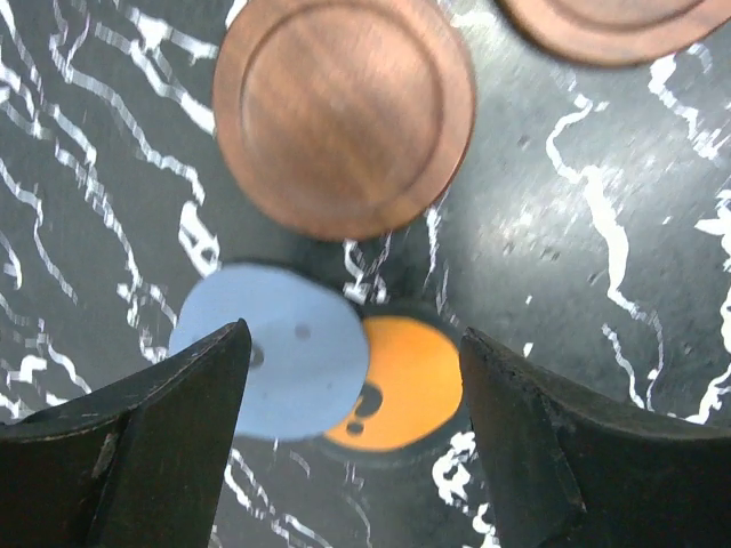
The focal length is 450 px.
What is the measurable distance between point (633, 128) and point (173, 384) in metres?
0.162

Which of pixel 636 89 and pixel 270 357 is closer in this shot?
pixel 636 89

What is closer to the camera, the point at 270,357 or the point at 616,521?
the point at 616,521

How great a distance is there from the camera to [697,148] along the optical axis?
152 mm

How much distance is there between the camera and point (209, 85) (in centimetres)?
15.7

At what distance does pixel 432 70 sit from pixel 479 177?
1.59 inches

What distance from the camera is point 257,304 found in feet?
0.595

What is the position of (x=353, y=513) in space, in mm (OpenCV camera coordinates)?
(-2, 117, 221)

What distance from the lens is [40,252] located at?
184 mm

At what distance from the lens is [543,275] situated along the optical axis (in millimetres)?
172

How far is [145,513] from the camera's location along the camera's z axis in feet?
0.258

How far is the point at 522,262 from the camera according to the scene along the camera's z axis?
170 mm

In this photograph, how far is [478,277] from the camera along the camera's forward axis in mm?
174

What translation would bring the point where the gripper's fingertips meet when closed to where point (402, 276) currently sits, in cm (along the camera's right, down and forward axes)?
(2.0, -1.9, 2.7)

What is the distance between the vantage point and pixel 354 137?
0.502 ft

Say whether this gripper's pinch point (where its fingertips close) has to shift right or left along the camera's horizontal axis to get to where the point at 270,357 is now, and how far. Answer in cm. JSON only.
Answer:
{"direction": "left", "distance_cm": 3.5}

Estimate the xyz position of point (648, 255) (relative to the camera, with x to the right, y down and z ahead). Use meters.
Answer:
(0.109, -0.008, 0.166)

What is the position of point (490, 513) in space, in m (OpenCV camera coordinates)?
(0.065, 0.114, 0.215)

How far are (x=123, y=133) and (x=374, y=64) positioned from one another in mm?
95

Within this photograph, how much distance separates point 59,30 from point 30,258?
0.091 m

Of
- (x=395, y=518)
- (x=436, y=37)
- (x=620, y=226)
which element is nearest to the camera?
(x=436, y=37)

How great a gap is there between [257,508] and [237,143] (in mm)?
178

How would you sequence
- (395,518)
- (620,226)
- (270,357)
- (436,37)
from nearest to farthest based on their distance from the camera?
(436,37)
(620,226)
(270,357)
(395,518)

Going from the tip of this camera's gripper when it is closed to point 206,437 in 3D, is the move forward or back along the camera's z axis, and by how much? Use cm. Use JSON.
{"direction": "back", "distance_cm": 4.1}

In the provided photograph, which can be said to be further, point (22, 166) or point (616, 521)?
point (22, 166)

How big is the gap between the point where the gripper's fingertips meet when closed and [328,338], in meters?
0.034

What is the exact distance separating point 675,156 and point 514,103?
60 mm
